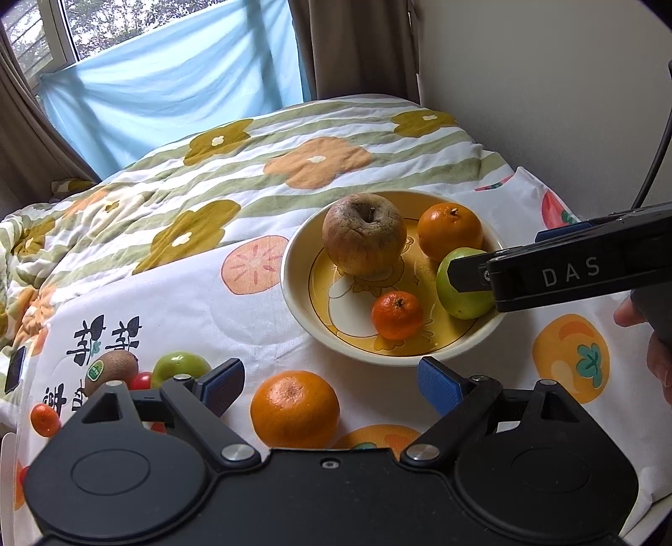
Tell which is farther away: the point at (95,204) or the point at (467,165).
the point at (95,204)
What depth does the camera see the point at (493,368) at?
about 21.3cm
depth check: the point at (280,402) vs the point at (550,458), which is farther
the point at (280,402)
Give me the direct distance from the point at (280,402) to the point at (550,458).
about 15.7cm
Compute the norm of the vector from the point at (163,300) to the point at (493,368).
about 32.6cm
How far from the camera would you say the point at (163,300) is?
about 30.8cm
